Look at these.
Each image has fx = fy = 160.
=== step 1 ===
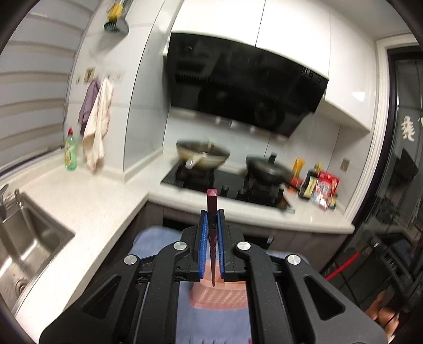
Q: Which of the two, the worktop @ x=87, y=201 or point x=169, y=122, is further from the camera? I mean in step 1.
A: For the worktop @ x=87, y=201 versus point x=169, y=122, the deeper object is point x=169, y=122.
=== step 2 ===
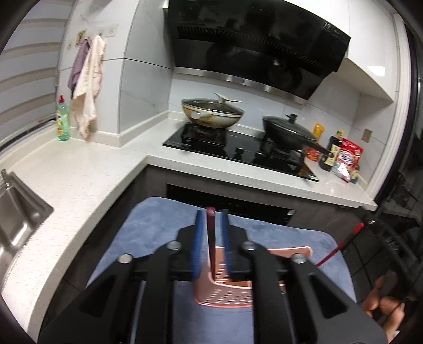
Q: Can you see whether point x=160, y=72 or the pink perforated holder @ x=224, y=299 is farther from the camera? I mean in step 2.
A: Seen from the camera, of point x=160, y=72 and the pink perforated holder @ x=224, y=299 the further one is point x=160, y=72.
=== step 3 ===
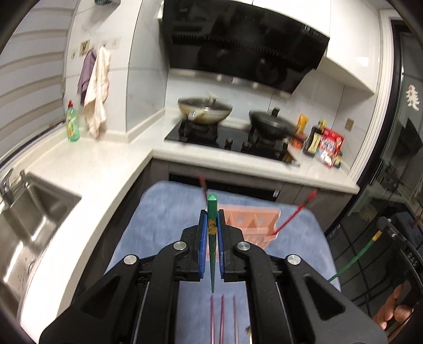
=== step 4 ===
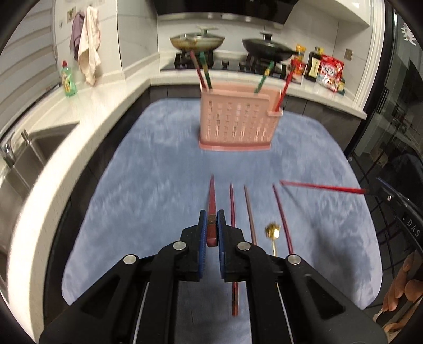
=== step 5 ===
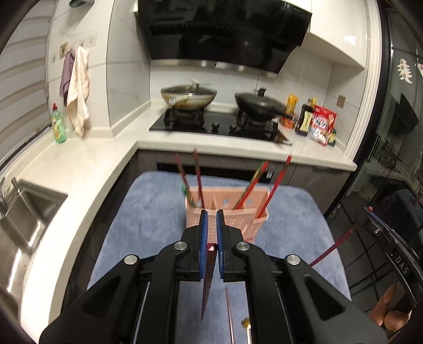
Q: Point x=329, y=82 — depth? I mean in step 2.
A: Point x=329, y=82 appears at a camera distance of 82.6 centimetres.
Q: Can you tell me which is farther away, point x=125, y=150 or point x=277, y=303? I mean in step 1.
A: Of point x=125, y=150 and point x=277, y=303, the one with the larger depth is point x=125, y=150.
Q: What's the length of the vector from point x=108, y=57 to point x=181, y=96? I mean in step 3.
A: Point x=108, y=57 and point x=181, y=96 sit about 69.4 centimetres from each other.
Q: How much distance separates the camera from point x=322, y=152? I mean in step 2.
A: From the lens, point x=322, y=152 is about 51.7 centimetres away.
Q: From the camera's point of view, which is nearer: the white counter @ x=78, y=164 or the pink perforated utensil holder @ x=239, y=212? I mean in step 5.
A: Looking at the white counter @ x=78, y=164 and the pink perforated utensil holder @ x=239, y=212, what sits nearer the lens is the pink perforated utensil holder.
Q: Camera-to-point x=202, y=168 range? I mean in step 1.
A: From where the picture was taken, point x=202, y=168 is about 88.1 centimetres away.
